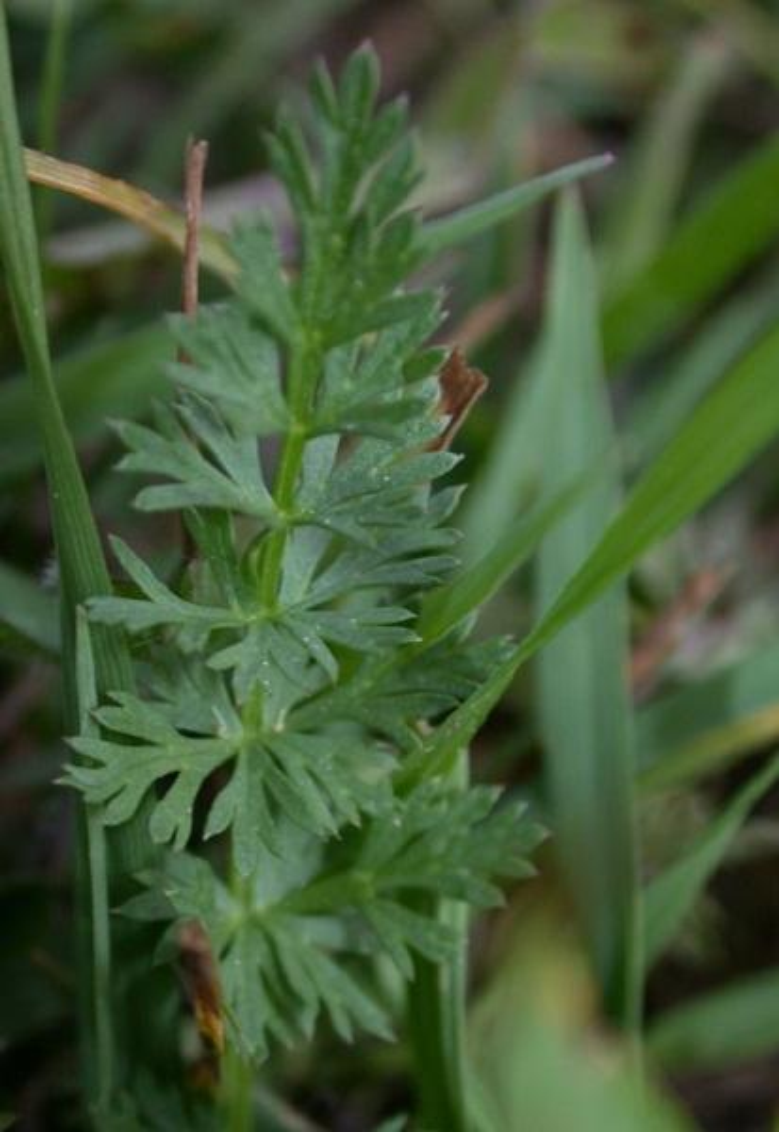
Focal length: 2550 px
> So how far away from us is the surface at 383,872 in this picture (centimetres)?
20.7 centimetres.
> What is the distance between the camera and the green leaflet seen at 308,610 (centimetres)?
20.2 centimetres.
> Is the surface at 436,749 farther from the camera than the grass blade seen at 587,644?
No.
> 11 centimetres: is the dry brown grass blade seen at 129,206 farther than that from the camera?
Yes.
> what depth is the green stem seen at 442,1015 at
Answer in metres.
0.221 metres.
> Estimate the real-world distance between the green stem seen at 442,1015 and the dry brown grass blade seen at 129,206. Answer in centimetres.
7.8 centimetres.
